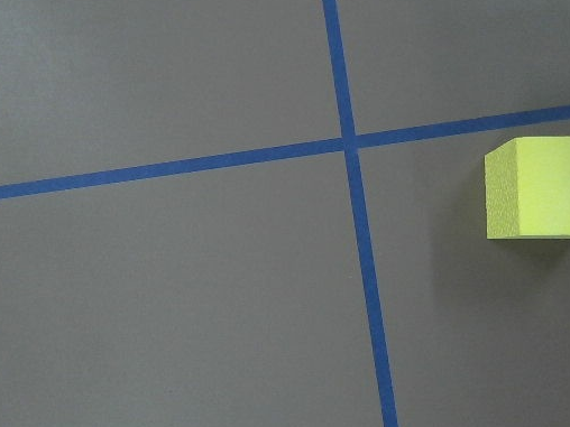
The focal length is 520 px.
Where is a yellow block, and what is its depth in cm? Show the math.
Pixel: (553, 188)
Opposite edges: (555, 135), (556, 237)
Size in the image = √((556 - 555)² + (237 - 135)²) = 102 px
Physical size ≈ 6.1 cm
Depth = focal length × physical size / size in the image = 520 × 6.1 / 102 = 31.1 cm
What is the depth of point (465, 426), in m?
0.365
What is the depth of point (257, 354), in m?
0.380
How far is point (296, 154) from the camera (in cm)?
38.6
